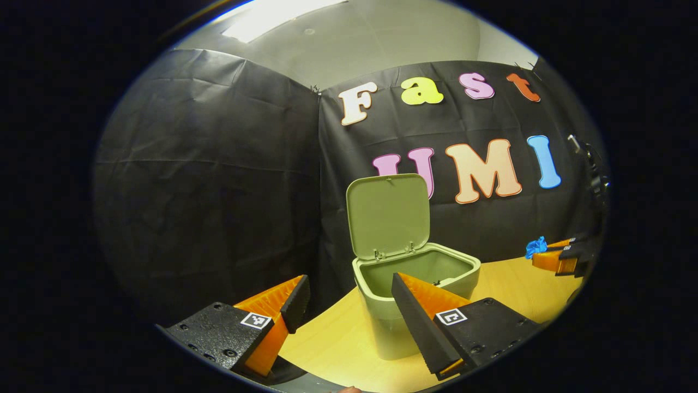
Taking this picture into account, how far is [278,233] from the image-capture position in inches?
29.58

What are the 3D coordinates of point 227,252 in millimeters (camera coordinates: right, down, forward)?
(-455, 235, 502)

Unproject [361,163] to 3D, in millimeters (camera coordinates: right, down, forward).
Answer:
(72, -223, 967)

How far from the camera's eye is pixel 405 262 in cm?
39.2

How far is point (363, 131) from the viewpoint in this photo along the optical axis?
3.141ft

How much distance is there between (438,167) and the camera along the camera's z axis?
741mm

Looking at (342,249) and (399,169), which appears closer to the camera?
(399,169)

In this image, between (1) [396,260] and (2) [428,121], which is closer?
(1) [396,260]

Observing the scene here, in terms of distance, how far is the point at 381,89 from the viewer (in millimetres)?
894

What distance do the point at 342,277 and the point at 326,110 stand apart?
53.61 inches

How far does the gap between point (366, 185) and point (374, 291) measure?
0.312 m

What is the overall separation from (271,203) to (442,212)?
31.62 inches

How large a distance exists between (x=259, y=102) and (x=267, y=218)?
2.134 feet

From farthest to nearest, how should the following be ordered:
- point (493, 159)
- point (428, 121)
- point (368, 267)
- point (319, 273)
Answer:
point (319, 273) > point (428, 121) > point (493, 159) > point (368, 267)

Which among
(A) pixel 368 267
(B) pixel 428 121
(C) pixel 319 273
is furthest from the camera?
(C) pixel 319 273

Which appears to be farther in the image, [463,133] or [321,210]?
[321,210]

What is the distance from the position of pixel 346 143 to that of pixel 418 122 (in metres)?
0.457

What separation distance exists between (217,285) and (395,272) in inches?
24.89

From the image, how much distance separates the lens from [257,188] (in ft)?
2.193

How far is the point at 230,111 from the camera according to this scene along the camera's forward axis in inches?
20.36

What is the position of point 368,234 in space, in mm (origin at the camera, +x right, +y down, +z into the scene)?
(46, 95, 378)

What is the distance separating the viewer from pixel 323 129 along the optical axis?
3.693 feet

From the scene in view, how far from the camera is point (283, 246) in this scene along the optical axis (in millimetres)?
770
